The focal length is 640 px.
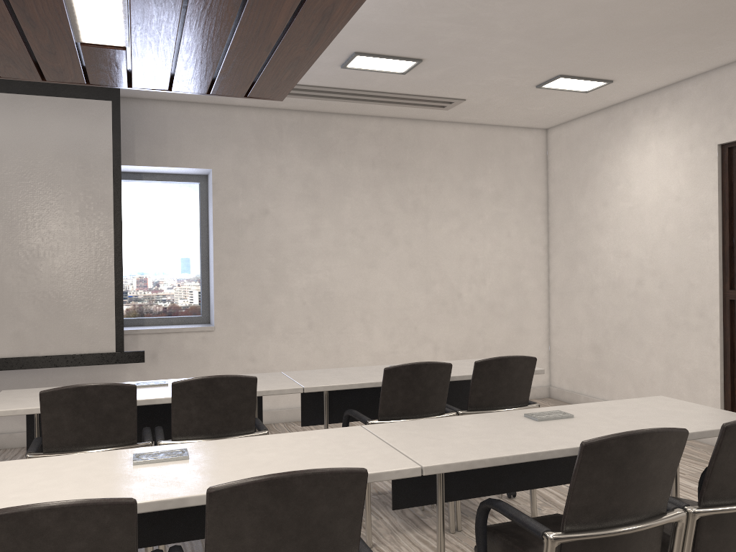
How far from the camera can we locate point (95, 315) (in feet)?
15.9

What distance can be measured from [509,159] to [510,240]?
2.82ft

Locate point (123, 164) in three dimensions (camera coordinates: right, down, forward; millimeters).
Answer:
(-2110, -960, 5496)

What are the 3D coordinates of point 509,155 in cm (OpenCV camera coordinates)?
(152, -129, 681)

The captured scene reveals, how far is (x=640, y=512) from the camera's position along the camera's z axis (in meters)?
1.87

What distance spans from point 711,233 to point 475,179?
2.39m

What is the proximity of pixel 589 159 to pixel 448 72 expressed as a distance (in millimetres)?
2129

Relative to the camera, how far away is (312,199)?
19.9 ft

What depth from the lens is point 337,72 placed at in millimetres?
4911

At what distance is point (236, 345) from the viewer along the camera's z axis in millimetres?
5825

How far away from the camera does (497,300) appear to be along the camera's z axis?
22.2 feet

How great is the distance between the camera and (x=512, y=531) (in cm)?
218

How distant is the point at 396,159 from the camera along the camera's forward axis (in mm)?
6360

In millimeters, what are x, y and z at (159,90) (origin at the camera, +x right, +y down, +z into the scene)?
(-1214, -1082, 3706)

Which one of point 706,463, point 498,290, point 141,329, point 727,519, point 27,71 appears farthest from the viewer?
point 498,290

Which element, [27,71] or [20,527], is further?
[27,71]

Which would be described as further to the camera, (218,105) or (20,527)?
(218,105)

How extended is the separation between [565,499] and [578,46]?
3.00 metres

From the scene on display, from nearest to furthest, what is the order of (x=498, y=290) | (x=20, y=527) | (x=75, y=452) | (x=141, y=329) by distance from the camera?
(x=20, y=527), (x=75, y=452), (x=141, y=329), (x=498, y=290)

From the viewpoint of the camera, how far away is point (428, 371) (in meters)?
3.19

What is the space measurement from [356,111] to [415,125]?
0.68 meters

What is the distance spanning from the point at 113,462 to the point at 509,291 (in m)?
5.31
